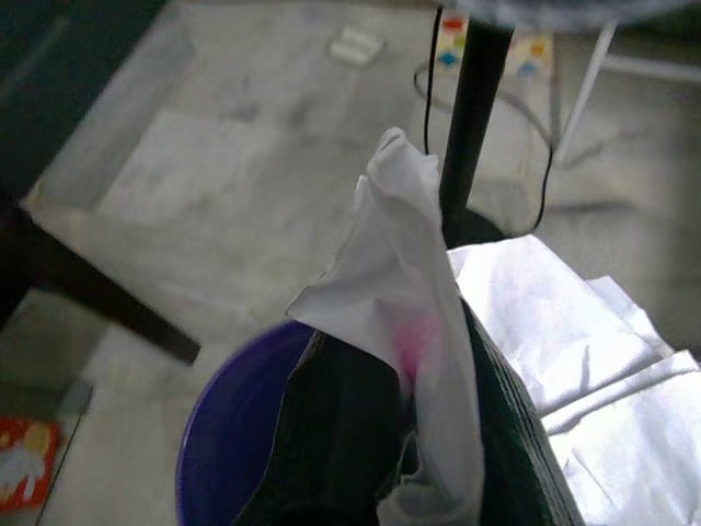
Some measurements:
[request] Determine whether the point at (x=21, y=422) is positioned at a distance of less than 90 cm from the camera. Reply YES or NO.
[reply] YES
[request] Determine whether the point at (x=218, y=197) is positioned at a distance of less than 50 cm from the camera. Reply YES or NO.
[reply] NO
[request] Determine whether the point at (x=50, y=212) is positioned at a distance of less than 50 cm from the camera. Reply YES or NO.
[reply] NO
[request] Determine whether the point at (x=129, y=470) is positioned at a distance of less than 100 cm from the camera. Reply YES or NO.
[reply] YES
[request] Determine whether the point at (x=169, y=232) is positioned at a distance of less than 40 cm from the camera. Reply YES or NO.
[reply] NO
